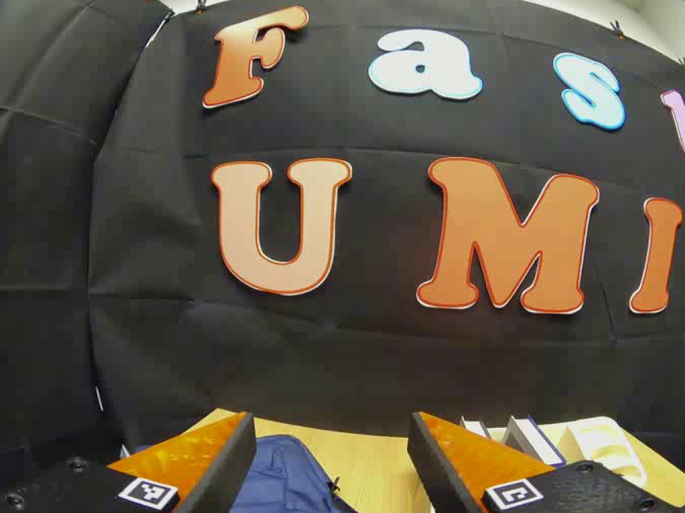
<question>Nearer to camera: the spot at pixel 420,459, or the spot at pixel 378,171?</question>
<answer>Of the two, the spot at pixel 420,459 and the spot at pixel 378,171, the one nearest the camera is the spot at pixel 420,459.</answer>
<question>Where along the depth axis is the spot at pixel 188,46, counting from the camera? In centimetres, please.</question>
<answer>Measured from the camera, the spot at pixel 188,46 is 78.6 cm away.</answer>
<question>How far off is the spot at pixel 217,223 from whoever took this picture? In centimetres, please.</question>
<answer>The spot at pixel 217,223 has a depth from the camera of 78.0 cm.</answer>
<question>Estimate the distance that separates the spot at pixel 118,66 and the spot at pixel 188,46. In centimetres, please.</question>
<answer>The straight-line distance between the spot at pixel 118,66 and the spot at pixel 188,46 is 27.0 cm.</answer>
